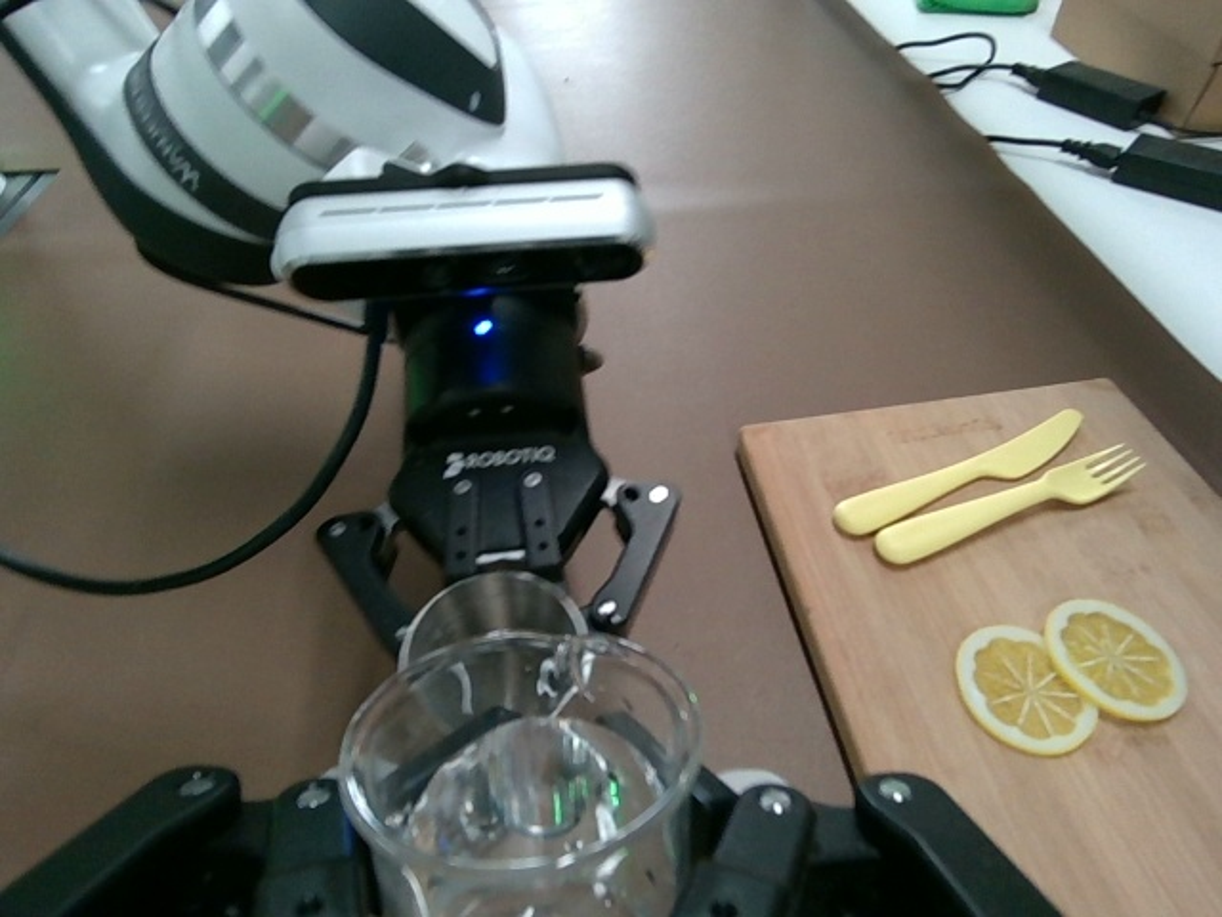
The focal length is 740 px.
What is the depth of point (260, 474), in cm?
45.3
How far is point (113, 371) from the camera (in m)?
0.526
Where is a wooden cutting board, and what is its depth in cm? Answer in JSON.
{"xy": [1114, 822], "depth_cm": 28.5}
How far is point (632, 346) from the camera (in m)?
0.520
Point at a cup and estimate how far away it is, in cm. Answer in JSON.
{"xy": [531, 791], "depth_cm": 12.4}
